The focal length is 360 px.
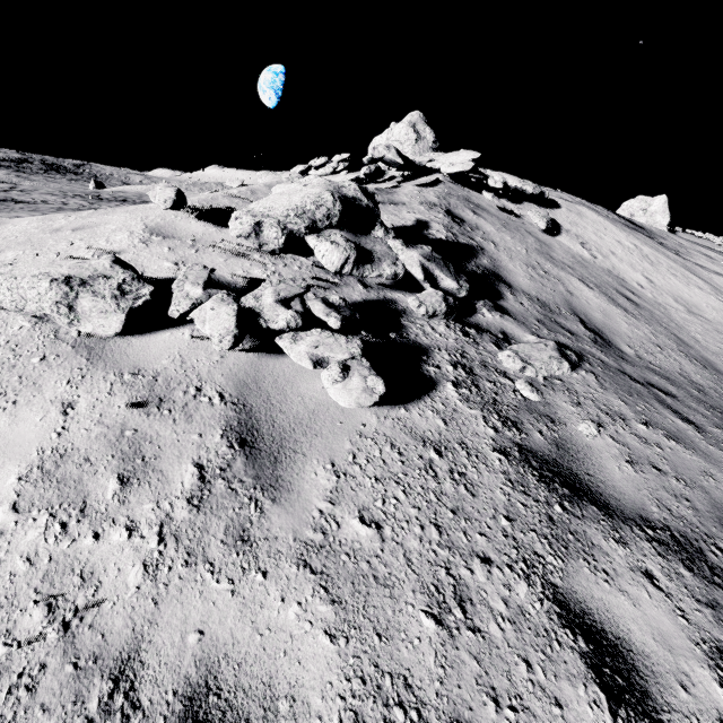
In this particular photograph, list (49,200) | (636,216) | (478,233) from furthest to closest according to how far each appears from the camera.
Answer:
1. (636,216)
2. (49,200)
3. (478,233)

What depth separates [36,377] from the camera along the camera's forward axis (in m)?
2.68

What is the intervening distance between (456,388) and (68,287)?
11.3 feet

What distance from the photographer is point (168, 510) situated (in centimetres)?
210

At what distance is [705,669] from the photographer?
204cm

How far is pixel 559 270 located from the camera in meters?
7.55

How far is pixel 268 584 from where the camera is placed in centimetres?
189

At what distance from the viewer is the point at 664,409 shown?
4.32 metres

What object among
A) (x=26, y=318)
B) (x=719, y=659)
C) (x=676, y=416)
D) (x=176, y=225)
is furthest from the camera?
(x=176, y=225)

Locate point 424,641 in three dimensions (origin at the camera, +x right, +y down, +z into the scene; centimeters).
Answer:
(32, 142, 184)

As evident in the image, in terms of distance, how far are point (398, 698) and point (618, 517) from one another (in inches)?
83.7

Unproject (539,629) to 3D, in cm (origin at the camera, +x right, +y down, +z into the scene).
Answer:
(99, 149, 201)

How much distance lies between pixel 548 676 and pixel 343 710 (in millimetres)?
1070

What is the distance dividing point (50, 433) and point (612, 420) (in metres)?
4.80

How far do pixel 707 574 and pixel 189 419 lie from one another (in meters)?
3.82

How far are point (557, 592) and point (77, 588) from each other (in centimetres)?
263

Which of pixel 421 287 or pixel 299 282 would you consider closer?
pixel 299 282

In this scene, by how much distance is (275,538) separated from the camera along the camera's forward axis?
2.07 metres

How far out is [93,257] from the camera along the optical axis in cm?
405

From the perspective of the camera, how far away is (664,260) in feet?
37.9

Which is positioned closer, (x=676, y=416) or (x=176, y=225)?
(x=676, y=416)

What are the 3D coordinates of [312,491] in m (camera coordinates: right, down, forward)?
(-0.32, 0.84, 2.34)
